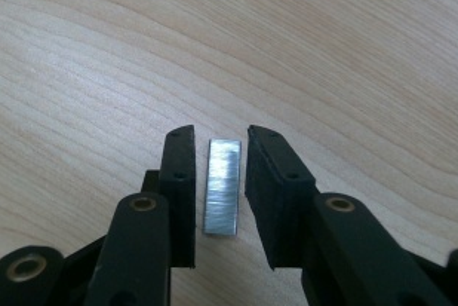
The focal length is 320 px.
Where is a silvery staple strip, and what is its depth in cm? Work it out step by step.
Location: (223, 167)
Opposite edges: (219, 233), (225, 139)
Apparent size = sqrt((225 - 219)**2 + (233 - 139)**2) = 94 px
Real size ~ 3.5 cm
Depth = focal length * real size / apparent size = 320 * 3.5 / 94 = 11.9 cm
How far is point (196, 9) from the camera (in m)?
0.150
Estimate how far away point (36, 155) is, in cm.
13.2
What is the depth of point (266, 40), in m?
0.145
